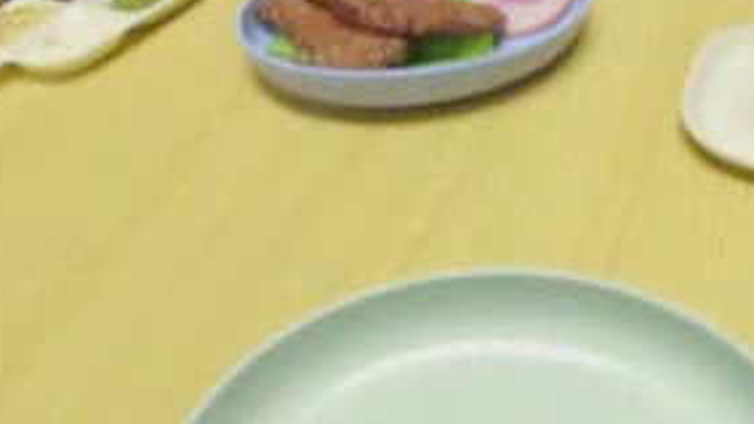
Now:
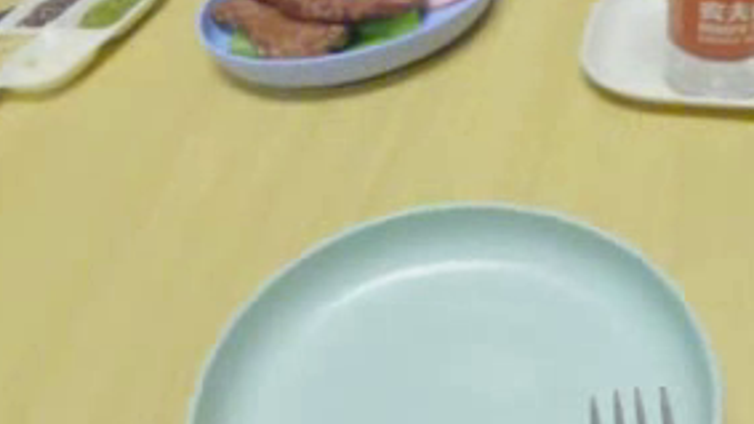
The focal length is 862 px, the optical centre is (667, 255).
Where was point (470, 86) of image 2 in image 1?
[546, 129]
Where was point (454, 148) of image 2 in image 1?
[521, 198]
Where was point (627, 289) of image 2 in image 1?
[733, 402]
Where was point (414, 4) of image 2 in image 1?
[489, 26]
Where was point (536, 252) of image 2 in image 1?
[619, 341]
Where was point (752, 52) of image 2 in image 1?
out of view
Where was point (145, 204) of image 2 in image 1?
[141, 219]
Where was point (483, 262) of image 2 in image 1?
[548, 347]
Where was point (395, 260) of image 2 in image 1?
[436, 331]
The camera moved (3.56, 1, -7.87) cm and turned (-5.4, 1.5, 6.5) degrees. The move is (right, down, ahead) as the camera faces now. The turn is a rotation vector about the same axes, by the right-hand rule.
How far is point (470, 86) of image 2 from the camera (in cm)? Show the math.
Same point in image 1: (546, 129)
Lens distortion: too large to triangulate
Depth ≈ 48.8 cm
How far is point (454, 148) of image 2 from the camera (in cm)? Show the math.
Same point in image 1: (521, 198)
Lens distortion: too large to triangulate
Depth ≈ 45.0 cm
